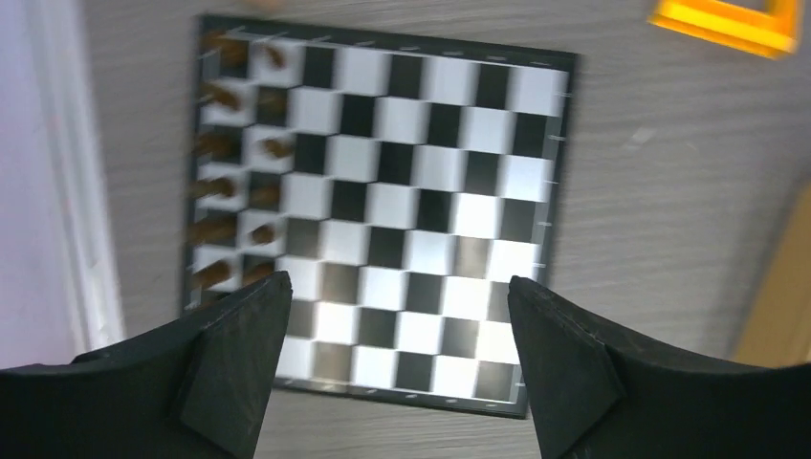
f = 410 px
Robot self-check: advance 40 centimetres in gripper direction; still short of the black-and-white checkered square board @ column 424, row 119? Answer: no
Please estimate the fingertips' distance from the yellow plastic block @ column 761, row 32. Report lengths in centimeters. Answer: 33.5 centimetres
Which way is the black-and-white checkered square board @ column 424, row 119, left or right of the gripper jaws? Answer: right
